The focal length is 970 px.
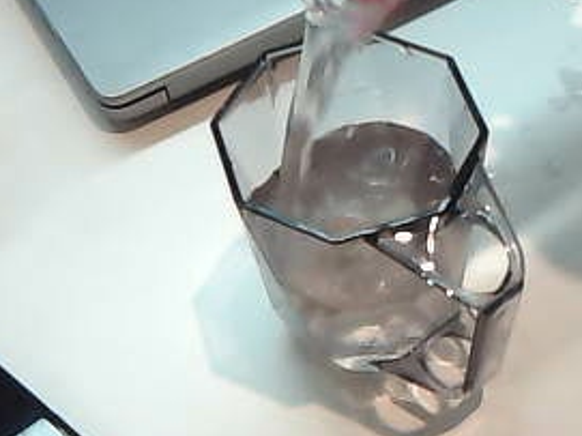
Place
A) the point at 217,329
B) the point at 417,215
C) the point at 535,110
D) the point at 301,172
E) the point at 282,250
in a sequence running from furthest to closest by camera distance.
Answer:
the point at 535,110 > the point at 217,329 > the point at 301,172 > the point at 282,250 > the point at 417,215

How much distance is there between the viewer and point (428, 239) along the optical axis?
27.7 centimetres

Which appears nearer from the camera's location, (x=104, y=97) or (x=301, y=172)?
(x=301, y=172)

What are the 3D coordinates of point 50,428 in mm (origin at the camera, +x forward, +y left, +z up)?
(349, 84, -74)

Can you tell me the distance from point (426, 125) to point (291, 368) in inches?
4.19

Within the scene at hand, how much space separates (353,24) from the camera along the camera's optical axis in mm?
304

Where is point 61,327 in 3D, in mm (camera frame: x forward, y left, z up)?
(386, 88, -43)

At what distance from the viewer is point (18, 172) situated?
0.433 metres

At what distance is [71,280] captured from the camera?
15.67 inches

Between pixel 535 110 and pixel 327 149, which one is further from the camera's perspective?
pixel 535 110

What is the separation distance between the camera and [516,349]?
357 millimetres

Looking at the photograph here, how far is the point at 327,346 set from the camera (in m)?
0.334

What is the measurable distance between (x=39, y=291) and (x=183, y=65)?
0.112 metres

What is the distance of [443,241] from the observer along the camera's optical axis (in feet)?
0.913

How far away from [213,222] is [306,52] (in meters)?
0.108

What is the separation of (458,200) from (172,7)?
216 millimetres

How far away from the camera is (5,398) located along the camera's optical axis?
0.358 metres

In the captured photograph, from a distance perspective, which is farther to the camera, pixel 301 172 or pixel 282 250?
pixel 301 172

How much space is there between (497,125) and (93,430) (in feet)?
0.679

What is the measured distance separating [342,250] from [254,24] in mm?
184

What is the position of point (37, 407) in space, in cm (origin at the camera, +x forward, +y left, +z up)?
(35.5, 8.9, -6.7)

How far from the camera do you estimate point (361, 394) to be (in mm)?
354

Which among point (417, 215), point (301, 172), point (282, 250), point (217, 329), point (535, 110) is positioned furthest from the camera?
point (535, 110)
